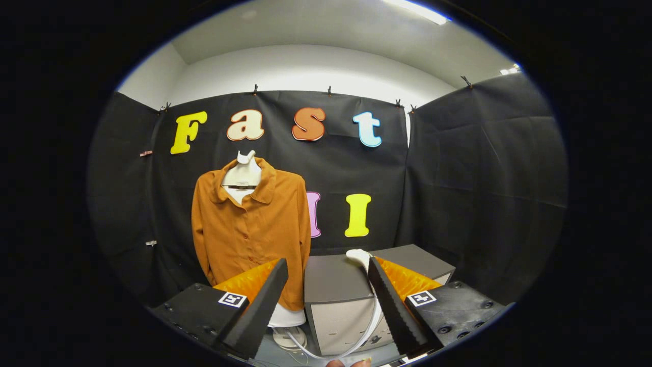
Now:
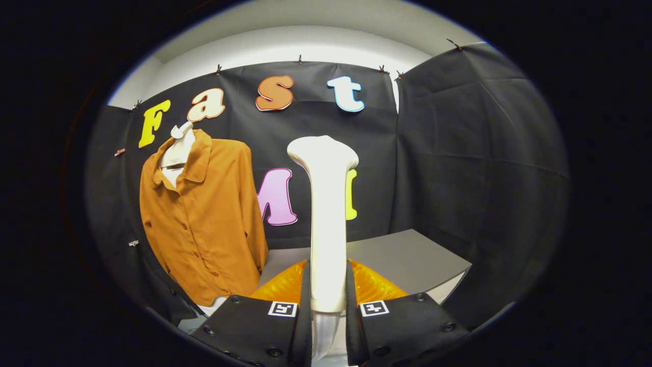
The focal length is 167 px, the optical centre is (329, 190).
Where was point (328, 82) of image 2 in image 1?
[353, 118]
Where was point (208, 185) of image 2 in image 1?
[273, 206]
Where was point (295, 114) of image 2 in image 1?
[325, 146]
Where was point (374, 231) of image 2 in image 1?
[382, 245]
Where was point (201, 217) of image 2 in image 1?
[264, 229]
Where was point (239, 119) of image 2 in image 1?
[276, 144]
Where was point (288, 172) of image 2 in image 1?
[317, 195]
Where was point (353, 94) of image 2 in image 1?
[373, 129]
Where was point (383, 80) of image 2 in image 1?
[398, 115]
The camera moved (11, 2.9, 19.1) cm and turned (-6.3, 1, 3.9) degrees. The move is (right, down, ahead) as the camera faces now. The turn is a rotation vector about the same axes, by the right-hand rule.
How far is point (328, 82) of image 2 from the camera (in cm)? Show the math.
Same point in image 1: (353, 118)
Lens distortion: too large to triangulate
Depth: about 76.0 cm
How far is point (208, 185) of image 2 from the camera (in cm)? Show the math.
Same point in image 1: (273, 206)
Lens distortion: too large to triangulate
Depth: about 33.1 cm
